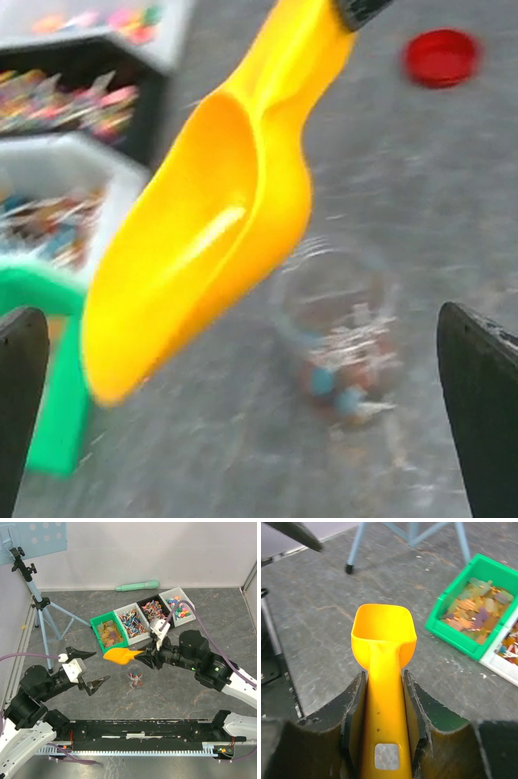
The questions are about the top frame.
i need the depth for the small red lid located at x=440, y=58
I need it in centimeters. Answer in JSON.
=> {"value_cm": 58.0}
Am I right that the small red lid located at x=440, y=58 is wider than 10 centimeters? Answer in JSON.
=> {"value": false}
